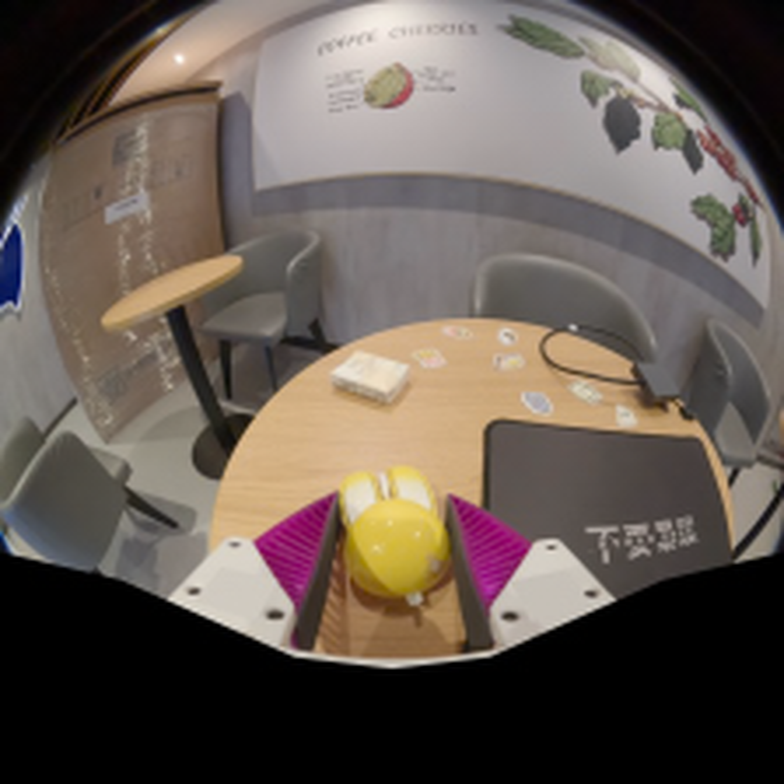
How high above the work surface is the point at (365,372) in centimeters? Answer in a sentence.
Relative to the work surface, the height of the point at (365,372) is 2.0 cm.
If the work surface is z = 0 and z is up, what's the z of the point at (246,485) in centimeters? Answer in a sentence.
Relative to the work surface, the height of the point at (246,485) is 0.0 cm.
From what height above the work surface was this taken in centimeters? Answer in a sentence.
The lens's height over the work surface is 18.9 cm.
